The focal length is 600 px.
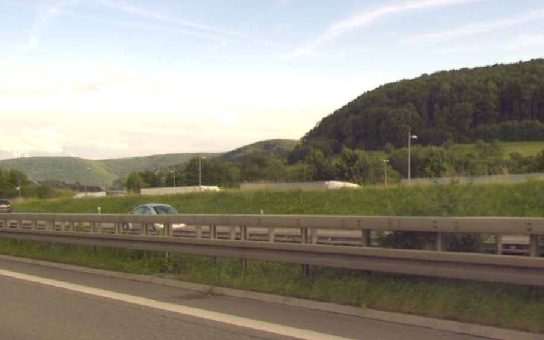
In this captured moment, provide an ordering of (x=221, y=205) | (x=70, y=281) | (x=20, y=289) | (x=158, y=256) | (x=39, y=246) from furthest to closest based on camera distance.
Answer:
1. (x=221, y=205)
2. (x=39, y=246)
3. (x=158, y=256)
4. (x=70, y=281)
5. (x=20, y=289)

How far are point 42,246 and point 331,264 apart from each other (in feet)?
40.9

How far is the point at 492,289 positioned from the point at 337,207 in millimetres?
31921

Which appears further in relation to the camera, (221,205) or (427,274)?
(221,205)

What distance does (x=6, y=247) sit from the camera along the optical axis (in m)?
20.0

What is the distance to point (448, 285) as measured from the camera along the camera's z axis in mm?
7368

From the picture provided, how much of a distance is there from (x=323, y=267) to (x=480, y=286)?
7.87ft

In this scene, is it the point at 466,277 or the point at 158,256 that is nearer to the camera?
the point at 466,277

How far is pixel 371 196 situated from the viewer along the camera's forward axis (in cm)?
3783

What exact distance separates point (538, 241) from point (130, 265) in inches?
349

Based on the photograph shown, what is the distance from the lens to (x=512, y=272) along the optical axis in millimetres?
6244

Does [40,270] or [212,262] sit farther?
[40,270]

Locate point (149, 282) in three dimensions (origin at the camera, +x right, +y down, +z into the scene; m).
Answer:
(-2.20, 2.04, 11.64)

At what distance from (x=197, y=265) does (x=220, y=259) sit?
6.97 ft

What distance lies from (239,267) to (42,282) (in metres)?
4.47

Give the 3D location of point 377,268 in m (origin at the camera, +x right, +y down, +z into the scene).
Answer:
(1.41, 1.27, 7.81)

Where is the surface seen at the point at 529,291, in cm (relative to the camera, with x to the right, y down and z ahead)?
(295, 135, 647)

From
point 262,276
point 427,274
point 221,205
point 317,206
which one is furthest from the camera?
point 221,205

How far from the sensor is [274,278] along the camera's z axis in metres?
10.8

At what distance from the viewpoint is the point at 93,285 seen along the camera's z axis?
1207 cm

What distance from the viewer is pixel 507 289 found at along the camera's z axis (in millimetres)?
6819

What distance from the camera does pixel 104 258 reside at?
1502 centimetres

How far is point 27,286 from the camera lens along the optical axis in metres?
12.4
